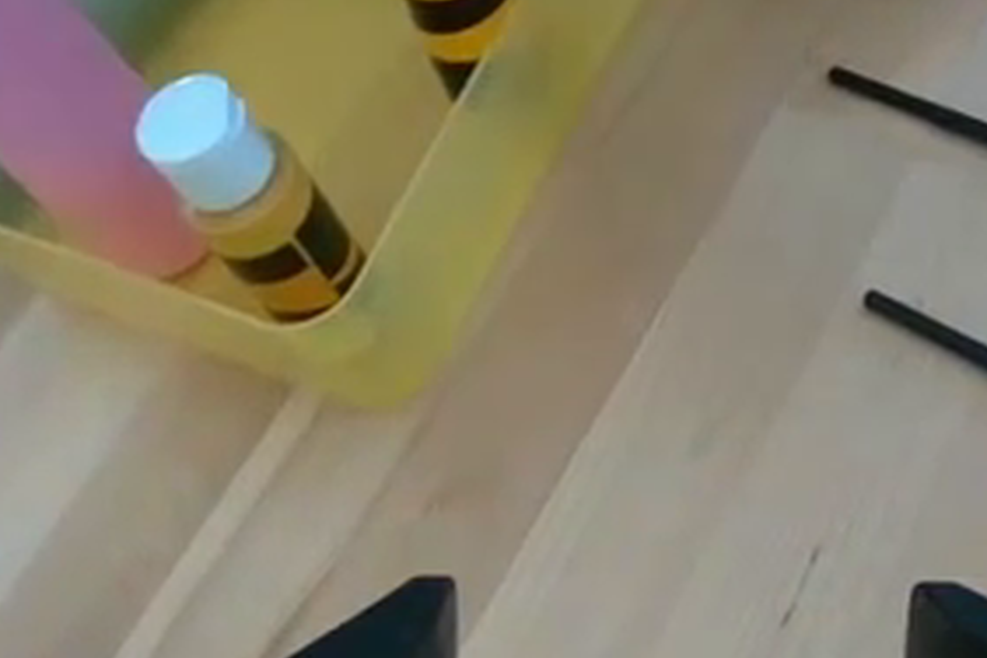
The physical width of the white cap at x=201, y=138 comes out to 3 cm.
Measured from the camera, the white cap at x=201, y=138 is 27 cm away.
